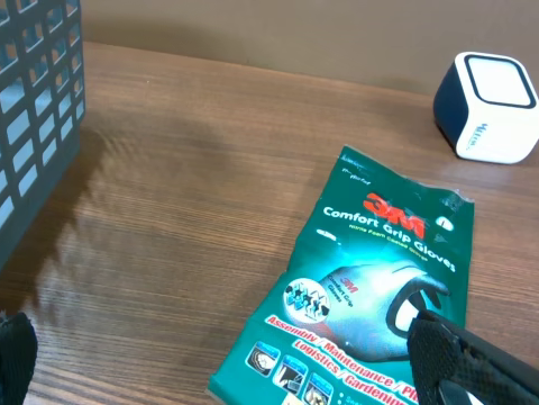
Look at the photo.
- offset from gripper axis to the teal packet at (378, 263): Right: 11.7 cm, then down: 8.9 cm.
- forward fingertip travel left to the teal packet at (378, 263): 15.6 cm.
